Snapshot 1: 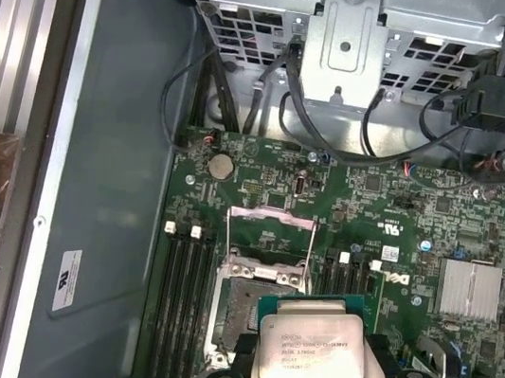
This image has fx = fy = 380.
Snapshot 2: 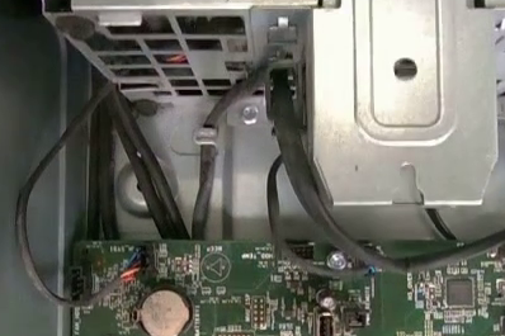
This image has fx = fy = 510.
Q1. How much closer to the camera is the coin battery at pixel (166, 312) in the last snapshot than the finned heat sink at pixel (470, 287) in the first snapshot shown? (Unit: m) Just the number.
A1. 0.082

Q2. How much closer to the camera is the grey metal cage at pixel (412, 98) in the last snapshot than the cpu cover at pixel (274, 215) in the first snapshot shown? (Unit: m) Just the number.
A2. 0.171

